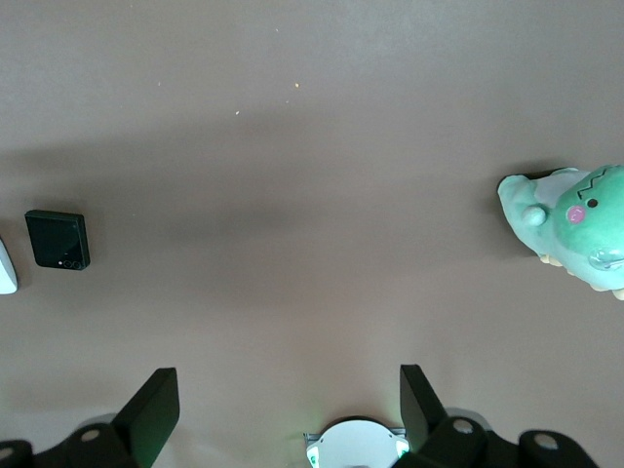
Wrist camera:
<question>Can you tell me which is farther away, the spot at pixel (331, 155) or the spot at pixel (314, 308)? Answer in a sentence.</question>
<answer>As for the spot at pixel (331, 155) and the spot at pixel (314, 308), the farther away is the spot at pixel (314, 308).</answer>
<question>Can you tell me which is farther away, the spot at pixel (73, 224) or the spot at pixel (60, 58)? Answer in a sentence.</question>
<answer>As for the spot at pixel (73, 224) and the spot at pixel (60, 58), the farther away is the spot at pixel (73, 224).</answer>
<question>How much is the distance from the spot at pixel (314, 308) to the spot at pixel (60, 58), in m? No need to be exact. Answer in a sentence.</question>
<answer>The Euclidean distance from the spot at pixel (314, 308) to the spot at pixel (60, 58) measures 0.46 metres.</answer>
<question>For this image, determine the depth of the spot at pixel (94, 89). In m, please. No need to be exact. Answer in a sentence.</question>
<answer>The distance between the lens and the spot at pixel (94, 89) is 0.45 metres.</answer>
